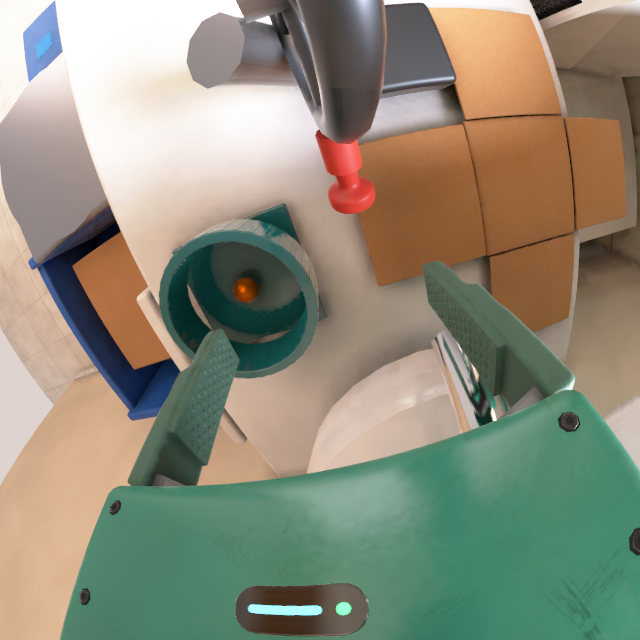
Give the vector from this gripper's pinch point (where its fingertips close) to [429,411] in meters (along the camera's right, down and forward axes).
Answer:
(0.098, 0.086, 0.104)

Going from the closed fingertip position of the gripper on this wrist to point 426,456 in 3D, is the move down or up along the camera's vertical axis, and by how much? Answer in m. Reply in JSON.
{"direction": "down", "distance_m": 0.024}

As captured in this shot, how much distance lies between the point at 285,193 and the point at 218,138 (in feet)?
0.317

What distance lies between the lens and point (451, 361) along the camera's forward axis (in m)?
0.128

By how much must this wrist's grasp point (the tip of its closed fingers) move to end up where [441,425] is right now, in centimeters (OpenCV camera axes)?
(11.2, 10.1, 10.5)

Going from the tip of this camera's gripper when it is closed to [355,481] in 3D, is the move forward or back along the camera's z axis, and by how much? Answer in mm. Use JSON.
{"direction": "back", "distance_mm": 104}

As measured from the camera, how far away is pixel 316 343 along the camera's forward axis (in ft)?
1.256

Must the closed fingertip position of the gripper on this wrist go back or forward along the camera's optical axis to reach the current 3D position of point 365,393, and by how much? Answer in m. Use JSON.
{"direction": "forward", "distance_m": 0.146}

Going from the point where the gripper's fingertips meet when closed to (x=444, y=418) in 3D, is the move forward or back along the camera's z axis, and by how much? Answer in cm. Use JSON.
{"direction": "forward", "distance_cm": 10.3}

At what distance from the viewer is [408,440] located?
10.16 inches

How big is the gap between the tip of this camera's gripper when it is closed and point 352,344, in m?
0.244

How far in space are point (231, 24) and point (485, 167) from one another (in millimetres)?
278

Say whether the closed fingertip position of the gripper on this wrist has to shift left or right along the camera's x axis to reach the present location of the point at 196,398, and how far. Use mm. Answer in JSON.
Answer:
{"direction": "left", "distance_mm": 51}

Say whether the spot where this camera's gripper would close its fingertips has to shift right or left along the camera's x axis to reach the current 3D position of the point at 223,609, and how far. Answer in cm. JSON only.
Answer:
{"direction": "left", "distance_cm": 1.6}

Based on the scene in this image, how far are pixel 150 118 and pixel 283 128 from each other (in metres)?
0.156

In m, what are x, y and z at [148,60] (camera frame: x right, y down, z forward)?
(-0.193, -0.292, 0.200)

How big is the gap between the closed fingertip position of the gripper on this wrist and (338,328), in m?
0.228

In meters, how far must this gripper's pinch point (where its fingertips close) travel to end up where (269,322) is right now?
0.220

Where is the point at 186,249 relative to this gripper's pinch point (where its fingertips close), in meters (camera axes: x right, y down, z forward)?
(-0.120, -0.060, 0.091)

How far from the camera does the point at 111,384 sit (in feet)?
2.196
